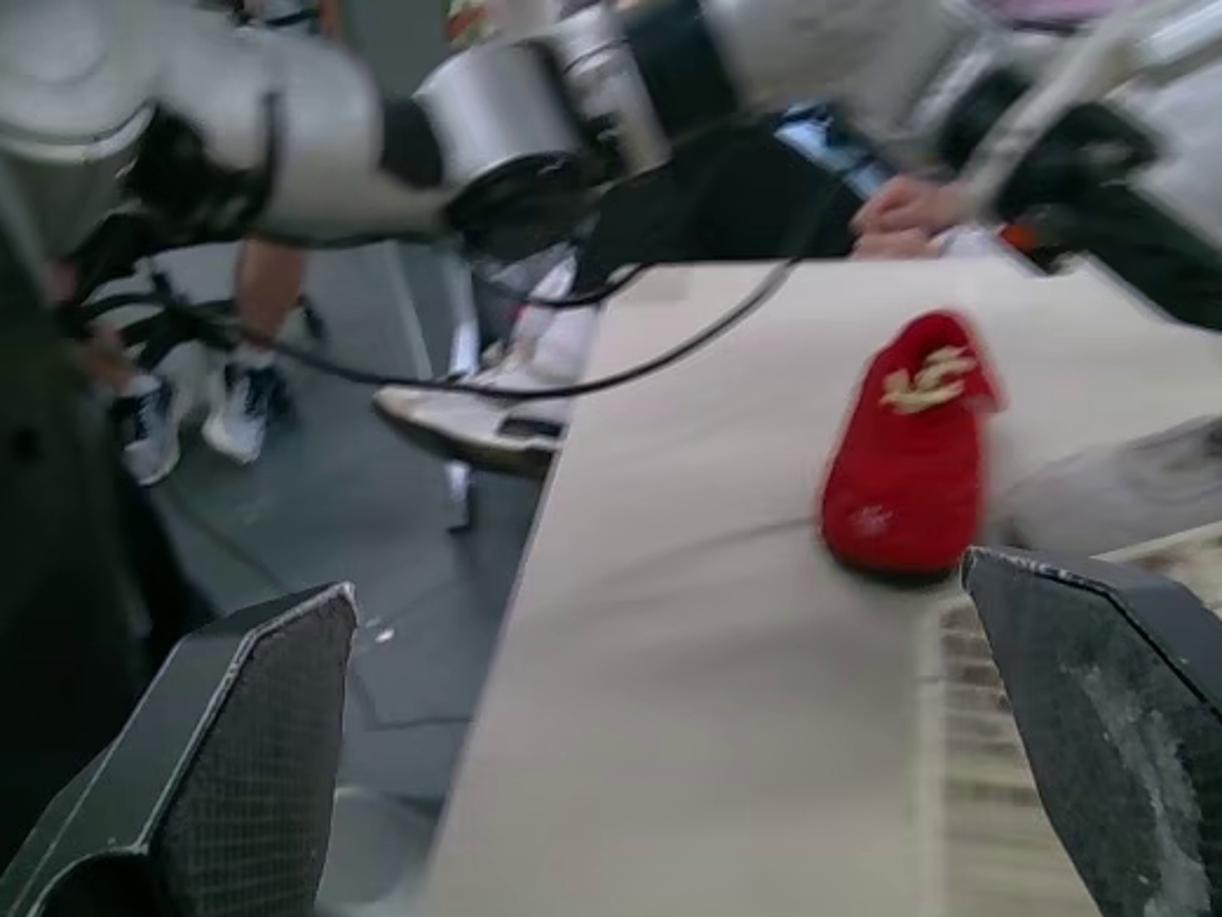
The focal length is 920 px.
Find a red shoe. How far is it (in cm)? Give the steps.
Position in the image: (906, 486)
Endpoints: (846, 425), (984, 464)
Apparent span = sqrt((984 - 846)**2 + (464 - 425)**2) = 143 px
Actual span ~ 6.6 cm
Depth = focal length * actual span / apparent span = 920 * 6.6 / 143 = 42.5 cm
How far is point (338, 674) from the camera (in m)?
0.099
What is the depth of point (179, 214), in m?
0.310
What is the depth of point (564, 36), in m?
0.352
